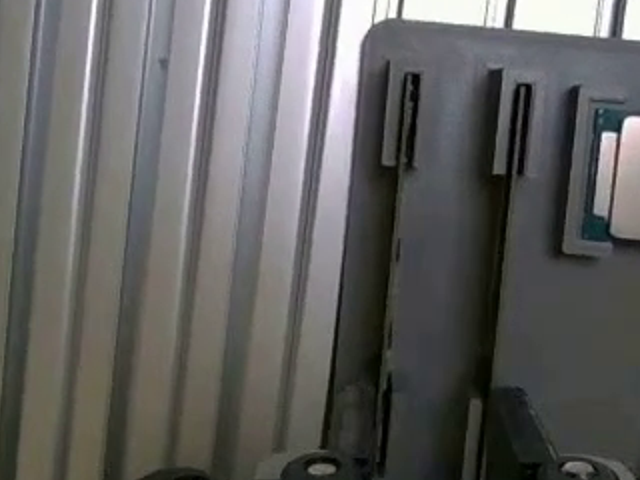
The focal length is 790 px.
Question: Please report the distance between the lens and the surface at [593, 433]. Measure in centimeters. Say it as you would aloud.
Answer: Twenty-eight centimetres.

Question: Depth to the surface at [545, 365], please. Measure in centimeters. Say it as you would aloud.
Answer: Twenty-eight centimetres.

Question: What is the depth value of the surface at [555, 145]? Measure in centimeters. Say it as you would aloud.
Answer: Twenty-seven centimetres.

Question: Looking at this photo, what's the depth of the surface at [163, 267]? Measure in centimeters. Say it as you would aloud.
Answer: Twenty-nine centimetres.

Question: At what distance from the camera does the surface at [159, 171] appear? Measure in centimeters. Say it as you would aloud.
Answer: Twenty-nine centimetres.

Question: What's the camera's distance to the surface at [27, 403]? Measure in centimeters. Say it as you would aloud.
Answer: Thirty centimetres.

